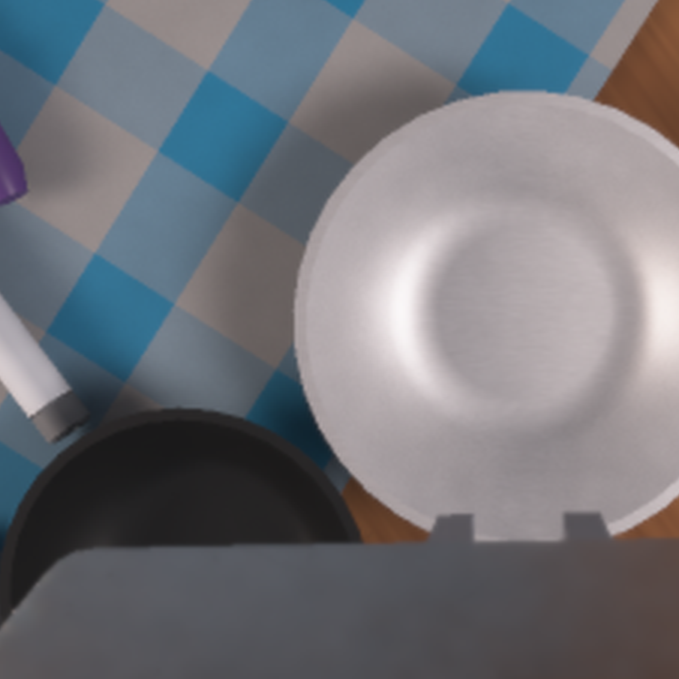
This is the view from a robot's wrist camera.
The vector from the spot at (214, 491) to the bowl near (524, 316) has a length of 0.10 m.
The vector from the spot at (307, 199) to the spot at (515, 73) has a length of 0.07 m.
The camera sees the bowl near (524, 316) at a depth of 0.28 m.
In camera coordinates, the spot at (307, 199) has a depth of 0.29 m.
